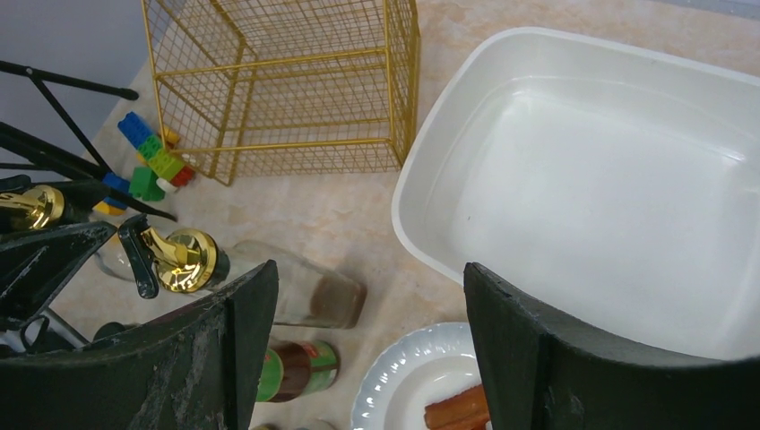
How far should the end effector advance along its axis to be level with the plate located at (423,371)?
0.050 m.
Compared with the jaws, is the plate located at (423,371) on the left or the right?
Right.
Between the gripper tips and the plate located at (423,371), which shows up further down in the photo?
The plate located at (423,371).
